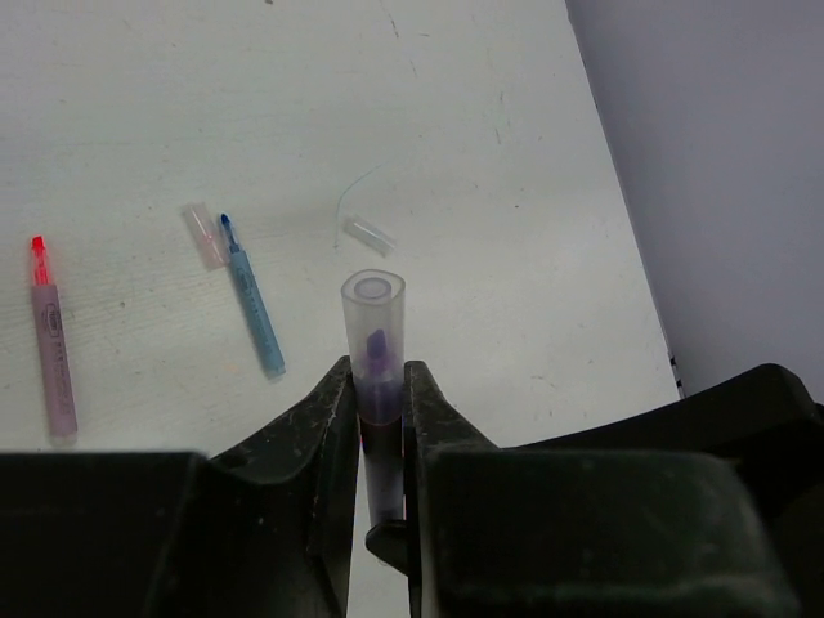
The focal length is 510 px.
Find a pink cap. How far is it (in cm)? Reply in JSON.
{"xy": [210, 243], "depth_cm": 31.0}
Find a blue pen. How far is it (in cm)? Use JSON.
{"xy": [259, 322], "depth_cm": 31.2}
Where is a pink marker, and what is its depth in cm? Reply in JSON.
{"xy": [44, 292], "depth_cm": 25.1}
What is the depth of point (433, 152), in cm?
42.7
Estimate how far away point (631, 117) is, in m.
0.613
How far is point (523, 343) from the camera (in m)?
0.458
